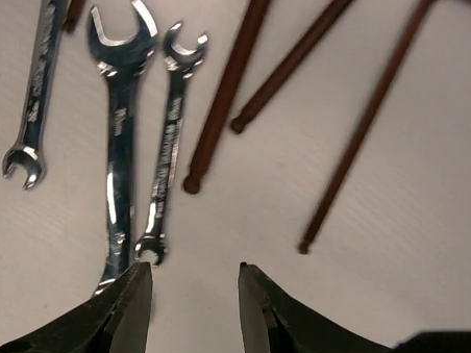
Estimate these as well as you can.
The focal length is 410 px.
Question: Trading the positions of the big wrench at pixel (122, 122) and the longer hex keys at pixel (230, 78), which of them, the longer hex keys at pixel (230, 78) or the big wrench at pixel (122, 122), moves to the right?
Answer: The big wrench.

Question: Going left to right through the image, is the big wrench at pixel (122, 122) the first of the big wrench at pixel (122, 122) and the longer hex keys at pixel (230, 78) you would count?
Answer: Yes.

